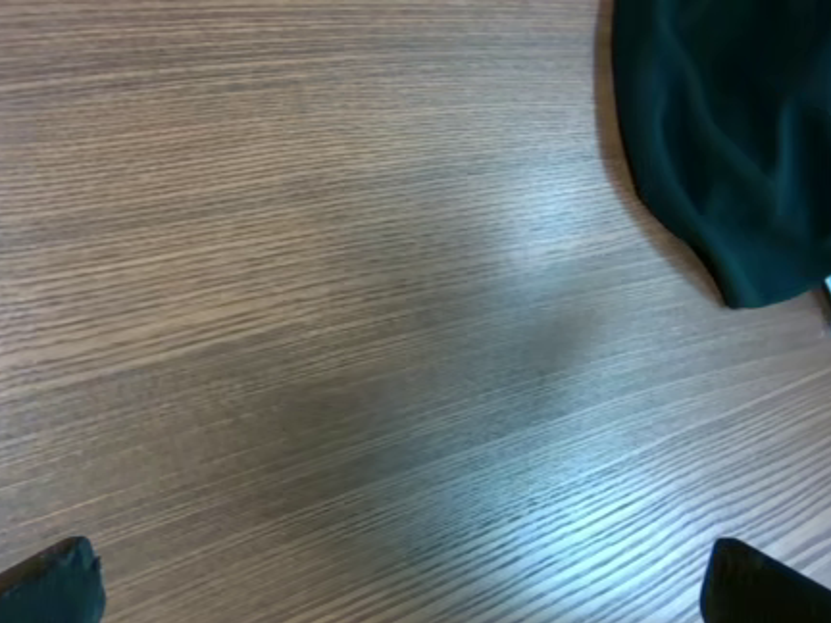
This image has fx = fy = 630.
Cam-frame gripper up/down to face the green garment at (x=822, y=112)	Up
the green garment at (x=822, y=112) camera depth	31.4 centimeters
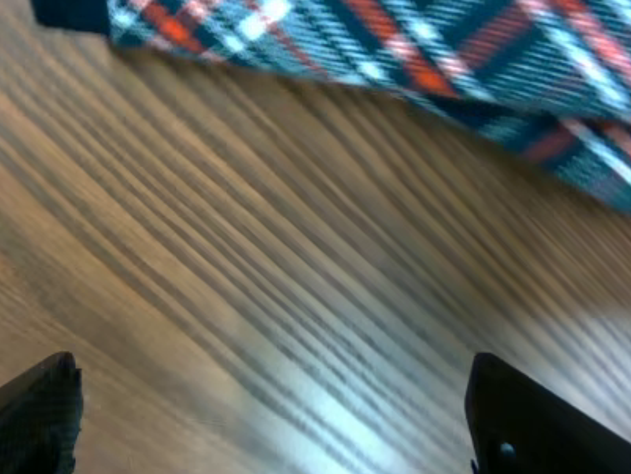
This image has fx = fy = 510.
Cam-frame gripper up/down to face the plaid at (x=576, y=32)	Up
the plaid at (x=576, y=32) camera depth	11.7 centimeters
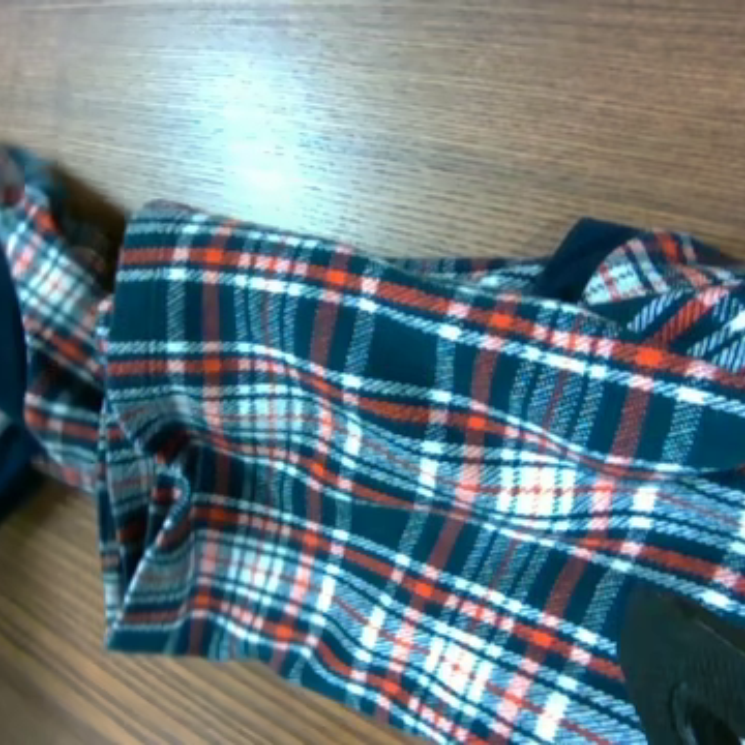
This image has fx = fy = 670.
the plaid garment at (x=646, y=458) camera depth	17.9 centimeters
